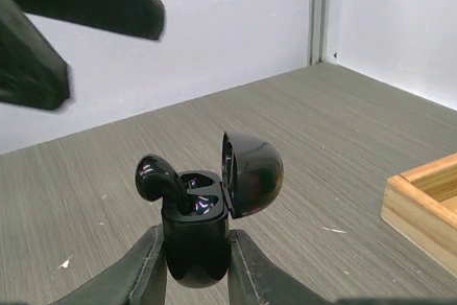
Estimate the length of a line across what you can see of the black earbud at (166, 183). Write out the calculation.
True span ≈ 1.7 cm
Endpoints: (136, 171), (186, 191)
Apparent span = √((186 − 136)² + (191 − 171)²) = 54 px
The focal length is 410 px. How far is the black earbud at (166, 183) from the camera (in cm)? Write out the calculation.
Depth = focal length × true span / apparent span = 410 × 1.7 / 54 = 12.9 cm
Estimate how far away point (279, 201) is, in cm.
49.0
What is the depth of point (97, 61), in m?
0.712
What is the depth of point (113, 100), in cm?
75.8
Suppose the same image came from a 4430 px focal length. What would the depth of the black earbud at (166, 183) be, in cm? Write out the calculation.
Depth = focal length × true span / apparent span = 4430 × 1.7 / 54 = 139.5 cm
